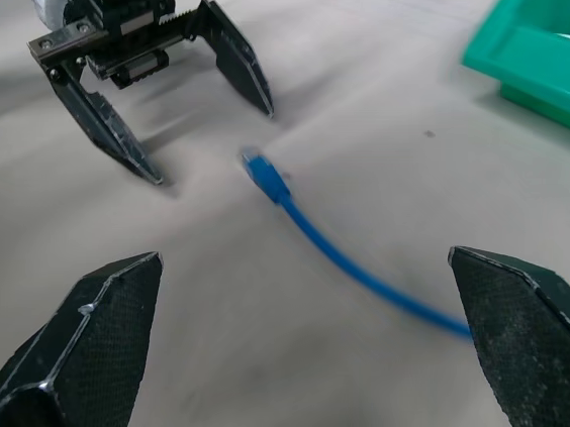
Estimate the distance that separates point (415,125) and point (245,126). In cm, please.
9.1 centimetres

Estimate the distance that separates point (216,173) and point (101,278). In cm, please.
12.6 centimetres

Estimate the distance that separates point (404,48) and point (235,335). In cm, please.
22.2 centimetres

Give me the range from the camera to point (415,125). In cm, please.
20.9 centimetres

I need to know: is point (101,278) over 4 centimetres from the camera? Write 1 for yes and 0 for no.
1

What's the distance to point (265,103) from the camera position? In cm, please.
22.3 centimetres

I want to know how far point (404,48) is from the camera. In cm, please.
26.7 centimetres

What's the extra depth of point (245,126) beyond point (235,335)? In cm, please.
8.8 centimetres

